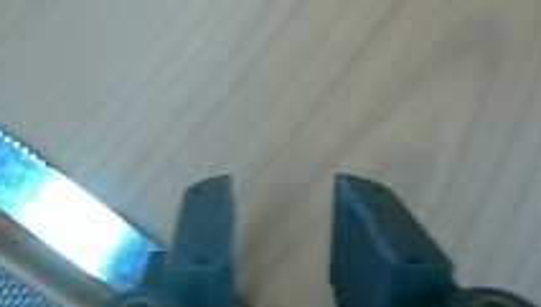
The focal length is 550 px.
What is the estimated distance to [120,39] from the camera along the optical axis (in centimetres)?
13.9

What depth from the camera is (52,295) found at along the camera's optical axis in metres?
0.125

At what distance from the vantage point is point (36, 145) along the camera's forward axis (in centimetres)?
13.3

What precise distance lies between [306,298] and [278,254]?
12 mm

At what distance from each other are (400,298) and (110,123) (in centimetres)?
8.7

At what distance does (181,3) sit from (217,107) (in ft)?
0.095

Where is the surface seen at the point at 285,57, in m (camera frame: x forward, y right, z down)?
(0.141, 0.004, -0.024)

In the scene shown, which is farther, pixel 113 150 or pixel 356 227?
pixel 113 150

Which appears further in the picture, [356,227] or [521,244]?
[521,244]

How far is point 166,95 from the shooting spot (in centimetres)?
13.7

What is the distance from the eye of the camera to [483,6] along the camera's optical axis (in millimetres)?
147

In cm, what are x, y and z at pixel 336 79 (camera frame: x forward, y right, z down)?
(14.1, 1.6, -1.8)

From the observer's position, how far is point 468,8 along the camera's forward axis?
147 mm

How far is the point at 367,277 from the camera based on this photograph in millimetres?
84

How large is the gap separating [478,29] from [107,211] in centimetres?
10.4

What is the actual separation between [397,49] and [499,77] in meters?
0.027

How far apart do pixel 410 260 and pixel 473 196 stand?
69 millimetres

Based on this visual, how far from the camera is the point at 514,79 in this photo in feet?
0.474

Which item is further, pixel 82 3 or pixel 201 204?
pixel 82 3

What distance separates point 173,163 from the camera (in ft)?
0.440

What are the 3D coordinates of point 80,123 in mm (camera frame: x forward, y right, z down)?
(135, -47, -7)
